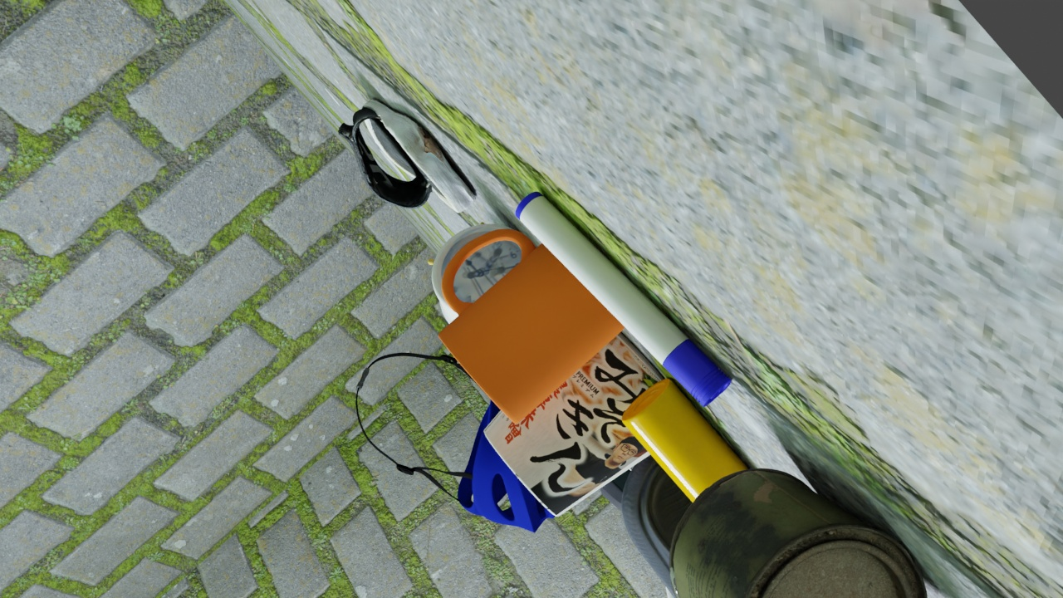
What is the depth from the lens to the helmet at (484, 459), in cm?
75.2
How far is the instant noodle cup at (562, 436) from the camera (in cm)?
58.3
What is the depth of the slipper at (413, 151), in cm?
72.3
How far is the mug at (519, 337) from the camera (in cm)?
49.9
